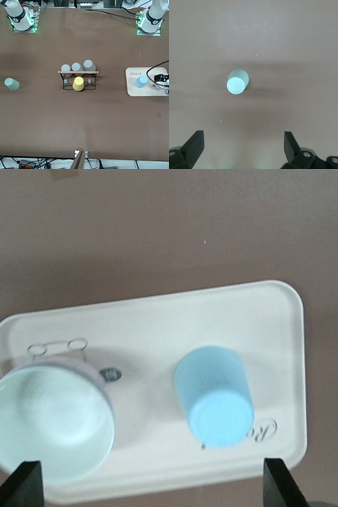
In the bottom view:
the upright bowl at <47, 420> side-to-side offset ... left by 12cm
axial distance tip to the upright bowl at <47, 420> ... 21cm
